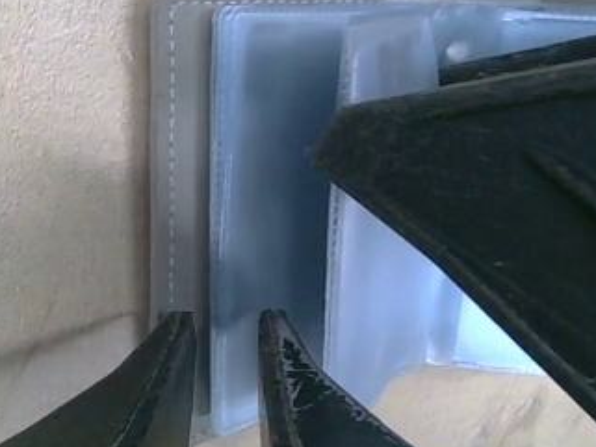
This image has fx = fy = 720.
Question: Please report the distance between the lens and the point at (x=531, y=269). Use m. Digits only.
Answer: 0.111

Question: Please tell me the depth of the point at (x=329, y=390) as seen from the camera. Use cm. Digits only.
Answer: 9.9

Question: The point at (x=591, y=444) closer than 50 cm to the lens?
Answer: yes

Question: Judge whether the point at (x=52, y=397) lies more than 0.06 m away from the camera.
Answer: yes

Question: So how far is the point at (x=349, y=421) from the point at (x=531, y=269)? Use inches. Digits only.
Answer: 1.6

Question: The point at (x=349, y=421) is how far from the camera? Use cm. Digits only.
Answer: 8.9

